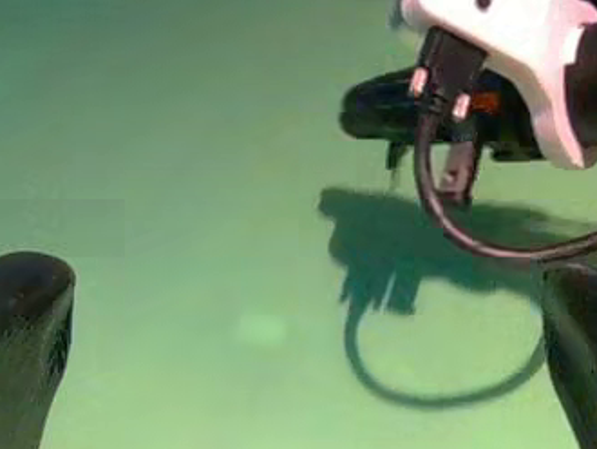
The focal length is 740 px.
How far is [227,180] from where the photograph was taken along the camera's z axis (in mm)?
448

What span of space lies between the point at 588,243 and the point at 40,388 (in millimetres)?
212

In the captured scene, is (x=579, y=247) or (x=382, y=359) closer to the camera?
(x=579, y=247)

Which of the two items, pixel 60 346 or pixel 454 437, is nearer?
pixel 60 346

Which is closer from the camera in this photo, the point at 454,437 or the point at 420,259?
the point at 454,437

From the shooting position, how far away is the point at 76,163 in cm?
46.3

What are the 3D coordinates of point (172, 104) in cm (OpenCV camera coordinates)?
(-8.7, -8.2, 50.5)

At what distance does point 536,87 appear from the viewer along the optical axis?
0.842 feet

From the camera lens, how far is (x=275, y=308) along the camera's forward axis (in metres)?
0.379

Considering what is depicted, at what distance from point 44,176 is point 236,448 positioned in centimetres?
22.6

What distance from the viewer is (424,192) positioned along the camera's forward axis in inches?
10.25

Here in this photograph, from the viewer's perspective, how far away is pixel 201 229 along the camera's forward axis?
1.377 ft

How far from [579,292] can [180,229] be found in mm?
340

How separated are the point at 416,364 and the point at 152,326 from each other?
13.3cm

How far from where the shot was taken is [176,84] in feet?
1.706

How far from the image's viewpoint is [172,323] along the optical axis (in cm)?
37.4

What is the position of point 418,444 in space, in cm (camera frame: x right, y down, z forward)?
(5.2, 9.7, 32.5)
